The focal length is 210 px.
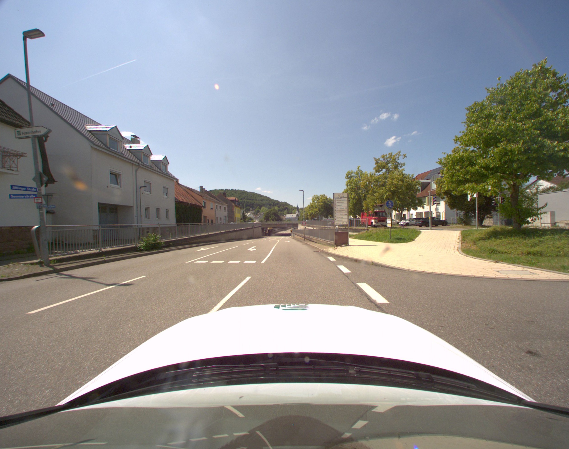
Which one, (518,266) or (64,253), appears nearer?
(518,266)

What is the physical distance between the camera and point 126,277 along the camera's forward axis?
259 inches

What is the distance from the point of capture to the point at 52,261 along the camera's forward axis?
814cm

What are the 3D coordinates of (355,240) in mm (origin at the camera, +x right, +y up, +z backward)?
(6030, -1525, -19055)

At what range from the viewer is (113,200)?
18.8 metres

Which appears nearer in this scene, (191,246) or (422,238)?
(422,238)

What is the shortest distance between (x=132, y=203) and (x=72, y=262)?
1458 centimetres

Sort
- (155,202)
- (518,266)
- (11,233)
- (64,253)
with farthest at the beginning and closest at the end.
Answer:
(155,202) > (11,233) > (64,253) > (518,266)

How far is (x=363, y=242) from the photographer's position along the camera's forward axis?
16156 millimetres

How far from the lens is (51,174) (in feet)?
43.5

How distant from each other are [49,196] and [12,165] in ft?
6.77

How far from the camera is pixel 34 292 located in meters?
5.02

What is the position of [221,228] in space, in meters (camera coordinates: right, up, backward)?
(-9.71, -0.82, -30.97)

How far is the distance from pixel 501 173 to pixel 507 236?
3231 mm

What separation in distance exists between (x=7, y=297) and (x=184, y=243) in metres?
14.9

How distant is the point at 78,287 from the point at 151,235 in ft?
32.0

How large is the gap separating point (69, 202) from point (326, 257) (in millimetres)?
19584

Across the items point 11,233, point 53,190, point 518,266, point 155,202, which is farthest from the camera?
point 155,202

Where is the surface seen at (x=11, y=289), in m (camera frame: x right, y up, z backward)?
(-6.98, -1.64, -5.36)

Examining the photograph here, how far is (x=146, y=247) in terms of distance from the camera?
44.3ft

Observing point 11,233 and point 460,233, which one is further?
point 460,233

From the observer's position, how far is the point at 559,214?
809 inches

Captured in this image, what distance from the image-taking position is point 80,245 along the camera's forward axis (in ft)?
31.8
